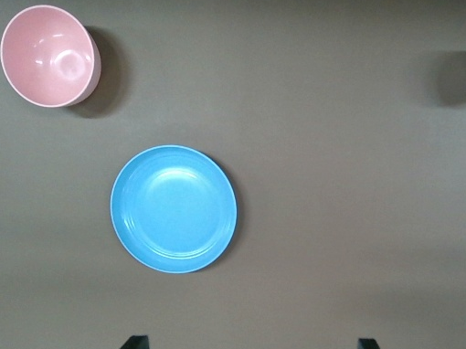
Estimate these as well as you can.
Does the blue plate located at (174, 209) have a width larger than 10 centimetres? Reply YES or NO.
YES
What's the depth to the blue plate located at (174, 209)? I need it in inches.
22.1 inches
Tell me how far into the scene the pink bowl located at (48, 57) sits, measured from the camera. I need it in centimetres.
52.9 centimetres
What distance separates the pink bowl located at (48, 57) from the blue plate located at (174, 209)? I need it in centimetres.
29.4 centimetres
